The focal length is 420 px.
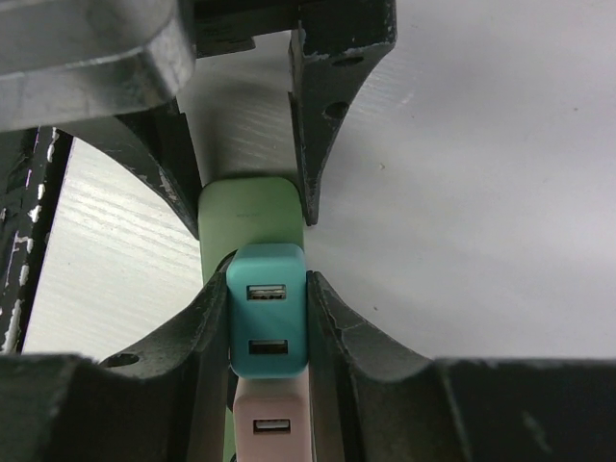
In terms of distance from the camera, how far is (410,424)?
0.045m

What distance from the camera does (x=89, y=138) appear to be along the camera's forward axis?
0.122m

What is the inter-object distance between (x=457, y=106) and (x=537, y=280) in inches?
3.68

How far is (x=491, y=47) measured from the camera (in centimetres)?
19.8

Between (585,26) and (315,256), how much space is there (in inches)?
6.34

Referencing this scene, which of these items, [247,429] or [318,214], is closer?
[247,429]

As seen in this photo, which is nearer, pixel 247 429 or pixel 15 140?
pixel 247 429

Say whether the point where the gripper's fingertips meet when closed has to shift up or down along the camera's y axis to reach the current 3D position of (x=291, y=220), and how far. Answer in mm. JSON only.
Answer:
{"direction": "up", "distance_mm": 22}

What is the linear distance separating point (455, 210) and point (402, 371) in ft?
0.507

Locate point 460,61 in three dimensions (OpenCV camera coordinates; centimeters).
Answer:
(7.0, -7.9, 19.9)

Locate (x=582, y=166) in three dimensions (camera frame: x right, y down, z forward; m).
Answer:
(0.128, -0.030, 0.206)

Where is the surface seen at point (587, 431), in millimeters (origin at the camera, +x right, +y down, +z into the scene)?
(21, 15, 32)

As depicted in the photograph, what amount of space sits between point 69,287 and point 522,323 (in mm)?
233

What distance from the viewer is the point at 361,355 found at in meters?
0.077

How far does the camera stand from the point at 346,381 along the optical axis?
0.063 m

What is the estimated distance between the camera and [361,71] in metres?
0.107

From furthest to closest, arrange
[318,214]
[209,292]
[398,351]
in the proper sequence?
[318,214] → [209,292] → [398,351]

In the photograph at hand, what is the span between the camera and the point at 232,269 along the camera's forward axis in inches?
5.14

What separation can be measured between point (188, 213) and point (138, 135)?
5.3 centimetres

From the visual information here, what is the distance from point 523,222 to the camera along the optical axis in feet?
0.685

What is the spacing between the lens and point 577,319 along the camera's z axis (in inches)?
8.47

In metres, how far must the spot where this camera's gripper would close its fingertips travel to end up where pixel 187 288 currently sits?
0.080

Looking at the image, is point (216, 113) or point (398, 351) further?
point (216, 113)

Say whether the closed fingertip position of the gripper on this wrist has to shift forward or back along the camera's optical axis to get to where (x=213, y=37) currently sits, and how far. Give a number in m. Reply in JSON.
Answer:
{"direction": "back", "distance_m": 0.043}

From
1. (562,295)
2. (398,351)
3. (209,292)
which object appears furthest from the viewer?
(562,295)

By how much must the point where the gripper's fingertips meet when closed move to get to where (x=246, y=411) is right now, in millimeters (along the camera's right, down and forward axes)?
(-6, 42, -14)
